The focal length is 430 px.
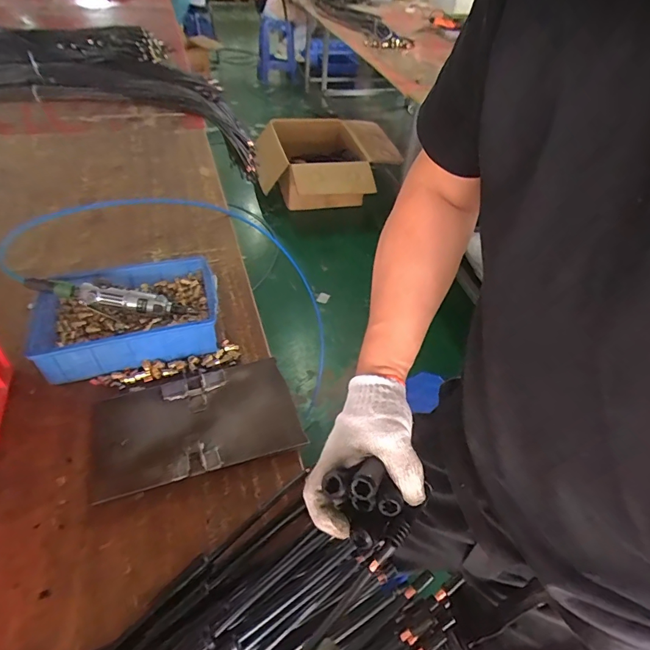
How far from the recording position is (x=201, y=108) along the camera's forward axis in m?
1.64

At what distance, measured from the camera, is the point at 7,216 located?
1190 millimetres

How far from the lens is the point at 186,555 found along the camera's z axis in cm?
54.0

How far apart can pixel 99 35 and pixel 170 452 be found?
7.579 feet

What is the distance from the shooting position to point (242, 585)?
0.48 meters

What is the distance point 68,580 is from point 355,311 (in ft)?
5.30

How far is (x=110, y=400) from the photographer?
67.8cm

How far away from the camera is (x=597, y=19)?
211 millimetres

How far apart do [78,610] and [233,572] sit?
0.18 m

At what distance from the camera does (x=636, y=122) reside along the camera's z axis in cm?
20.4

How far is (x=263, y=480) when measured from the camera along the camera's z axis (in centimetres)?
61.1

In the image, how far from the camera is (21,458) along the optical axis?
0.62 metres

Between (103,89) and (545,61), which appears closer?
(545,61)

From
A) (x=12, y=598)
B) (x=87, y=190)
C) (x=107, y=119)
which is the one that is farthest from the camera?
(x=107, y=119)

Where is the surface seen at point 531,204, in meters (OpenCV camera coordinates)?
(0.128, -0.075, 0.265)

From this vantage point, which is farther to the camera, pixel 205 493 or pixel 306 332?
pixel 306 332

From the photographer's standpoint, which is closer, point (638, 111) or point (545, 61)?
point (638, 111)

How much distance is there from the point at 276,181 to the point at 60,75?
1.14 meters

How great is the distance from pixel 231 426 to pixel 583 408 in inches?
20.60

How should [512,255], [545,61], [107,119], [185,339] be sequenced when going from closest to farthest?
[545,61] < [512,255] < [185,339] < [107,119]

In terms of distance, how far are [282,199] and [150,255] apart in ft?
5.51

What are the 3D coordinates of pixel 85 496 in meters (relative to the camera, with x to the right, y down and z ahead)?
(-0.328, 0.234, 0.582)

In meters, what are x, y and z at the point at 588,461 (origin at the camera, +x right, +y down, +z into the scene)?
(0.158, 0.082, 0.256)
